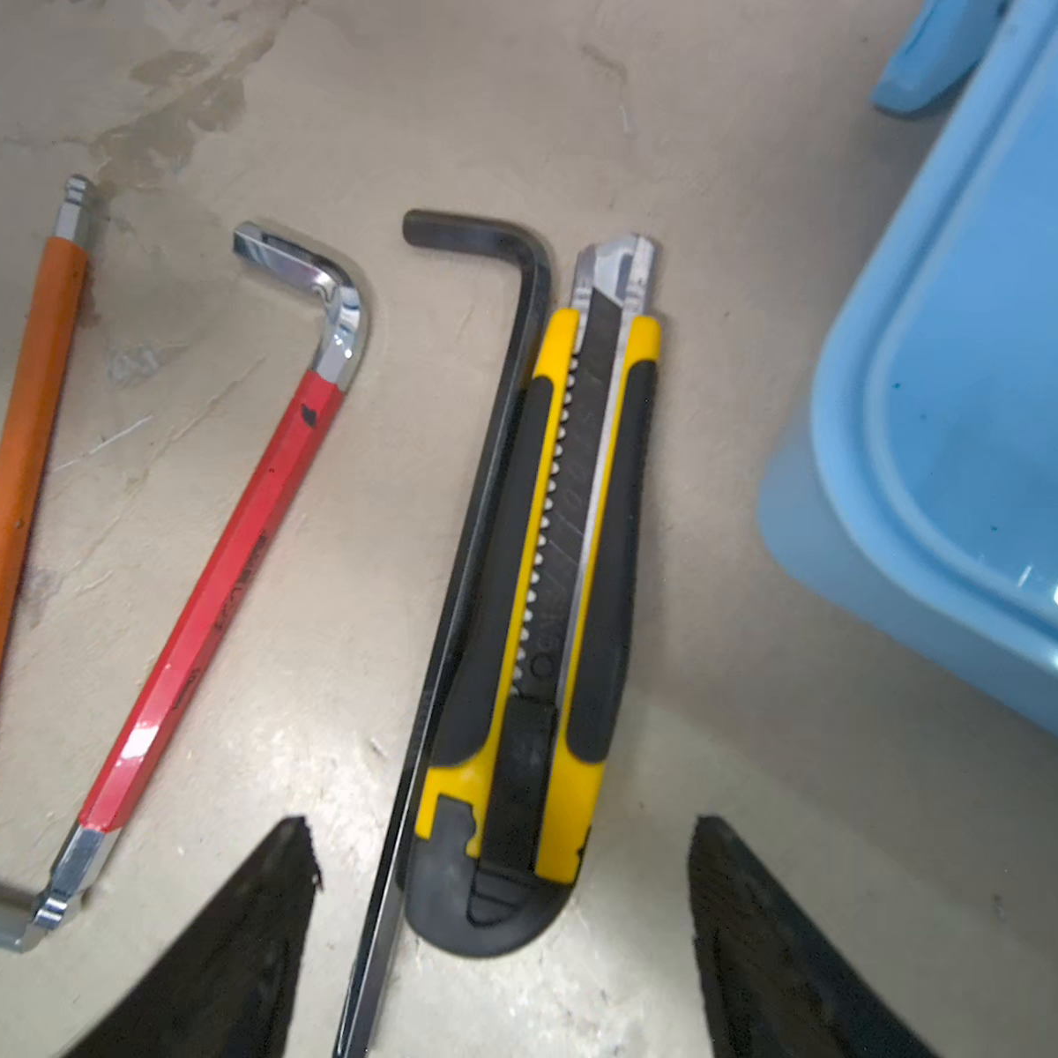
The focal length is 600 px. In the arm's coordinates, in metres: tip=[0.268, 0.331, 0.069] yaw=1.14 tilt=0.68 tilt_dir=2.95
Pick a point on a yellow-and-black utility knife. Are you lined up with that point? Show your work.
Yellow-and-black utility knife: pixel (513, 777)
Going straight down, the gripper lands at: (525, 804)
Gap right in the image ≈ -0.003 m
Gap up in the image ≈ 0.004 m
Image right, in the arm's axes = (cos(yaw), sin(yaw)) = (cos(1.14), sin(1.14)) = (0.418, 0.909)
Image up, in the arm's axes = (-sin(yaw), cos(yaw)) = (-0.909, 0.418)
Move = gap right × image right + gap up × image up = -0.003 × (0.418, 0.909) + 0.004 × (-0.909, 0.418) = (-0.005, -0.001) m
New position = tip + move = (0.268, 0.331) + (-0.005, -0.001) = (0.263, 0.330) m
Length of the move = √((-0.005)² + (-0.001)²) = 0.005 m
Lined up (within 0.02 m)? 0.005 < 0.02, so yes
